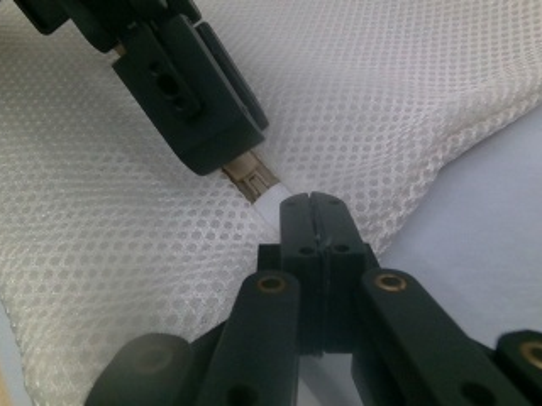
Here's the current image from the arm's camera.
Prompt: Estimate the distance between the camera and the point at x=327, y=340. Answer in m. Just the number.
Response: 0.077

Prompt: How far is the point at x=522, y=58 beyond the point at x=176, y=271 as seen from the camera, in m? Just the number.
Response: 0.054

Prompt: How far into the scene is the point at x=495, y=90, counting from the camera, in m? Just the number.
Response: 0.125

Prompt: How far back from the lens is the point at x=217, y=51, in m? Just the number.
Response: 0.099

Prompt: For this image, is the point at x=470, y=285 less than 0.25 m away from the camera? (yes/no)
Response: yes

